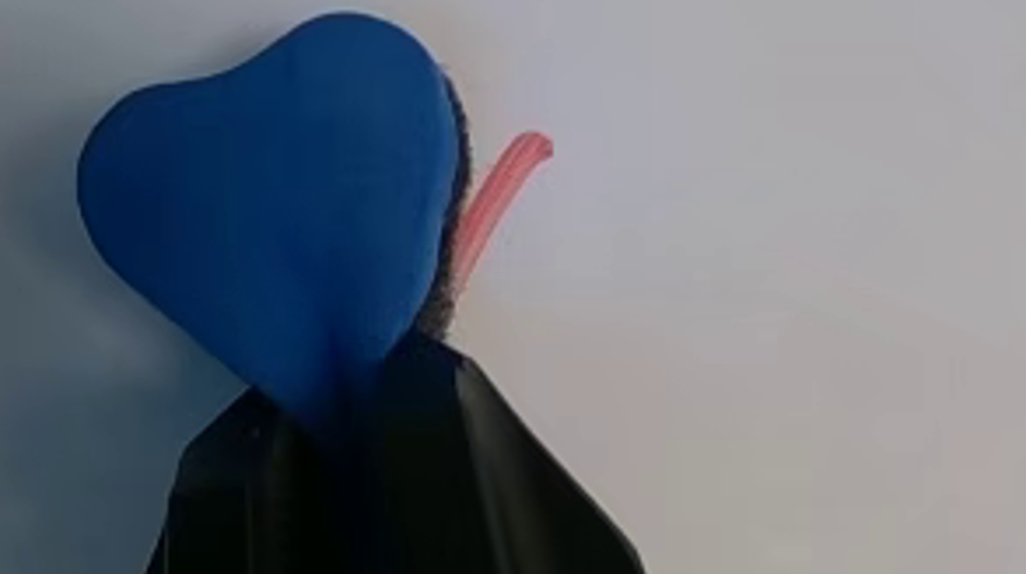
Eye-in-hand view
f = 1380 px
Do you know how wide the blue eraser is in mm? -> About 32 millimetres.
